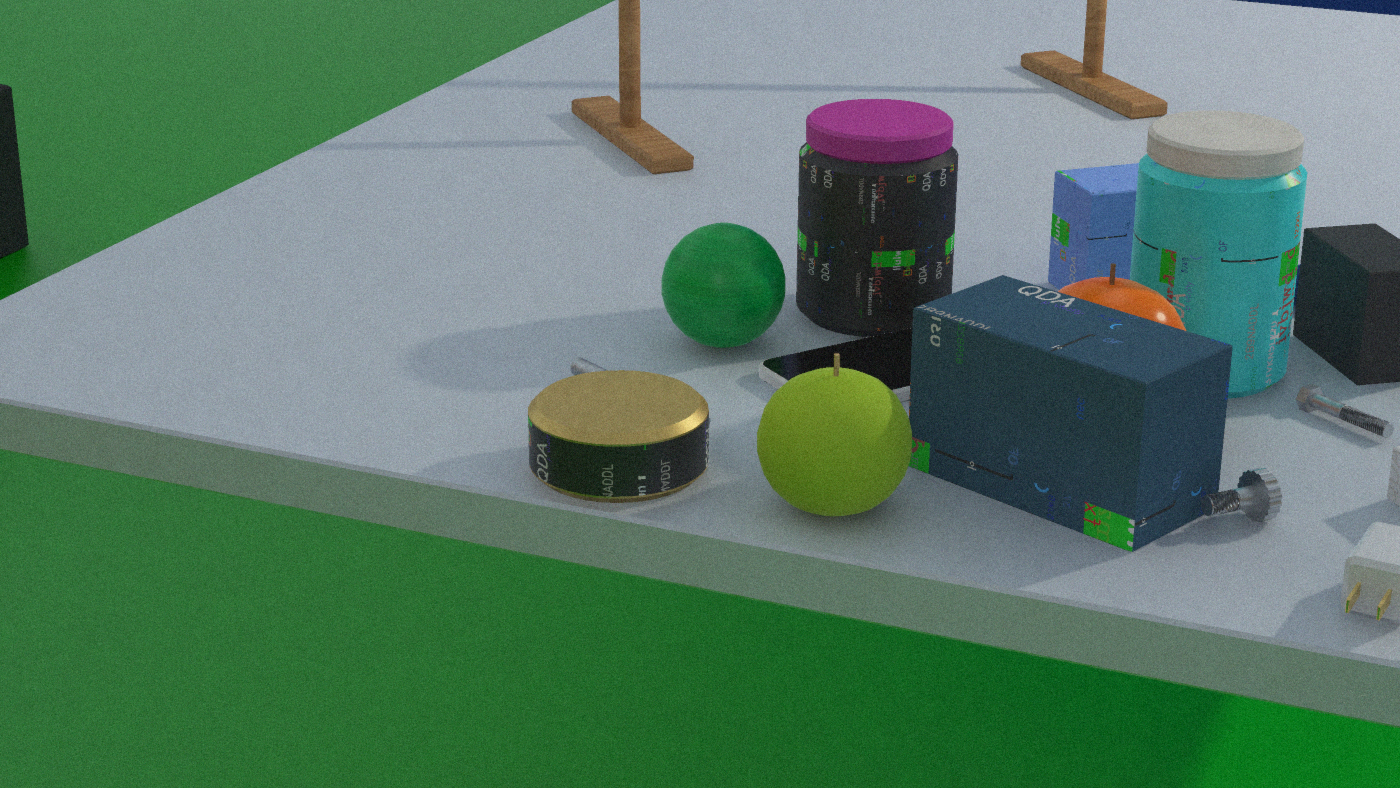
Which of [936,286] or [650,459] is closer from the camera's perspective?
[650,459]

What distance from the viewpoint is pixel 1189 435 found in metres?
1.041

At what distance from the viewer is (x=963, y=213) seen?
148.0cm

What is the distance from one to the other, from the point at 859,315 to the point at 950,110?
0.475 meters

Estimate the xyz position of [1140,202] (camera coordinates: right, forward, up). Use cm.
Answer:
(22.3, 119.0, 9.7)

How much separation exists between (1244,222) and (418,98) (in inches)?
29.72

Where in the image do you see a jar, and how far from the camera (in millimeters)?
[875,214], 1245 millimeters

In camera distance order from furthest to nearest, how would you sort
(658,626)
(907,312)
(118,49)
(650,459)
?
(118,49), (658,626), (907,312), (650,459)

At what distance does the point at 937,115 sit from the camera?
1.273m

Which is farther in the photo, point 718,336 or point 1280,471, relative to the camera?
point 718,336

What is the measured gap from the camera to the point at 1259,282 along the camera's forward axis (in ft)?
3.843

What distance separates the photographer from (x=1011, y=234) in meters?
1.442

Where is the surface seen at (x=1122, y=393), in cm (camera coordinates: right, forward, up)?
(18.2, 101.3, 0.0)

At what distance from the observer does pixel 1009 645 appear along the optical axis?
101.0cm

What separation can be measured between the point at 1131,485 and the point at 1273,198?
0.696ft

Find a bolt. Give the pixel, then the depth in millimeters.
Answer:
[1247,497], 1054 millimeters

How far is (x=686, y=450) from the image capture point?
1.082m

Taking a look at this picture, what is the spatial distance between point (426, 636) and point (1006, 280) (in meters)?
1.221

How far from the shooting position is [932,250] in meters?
1.264
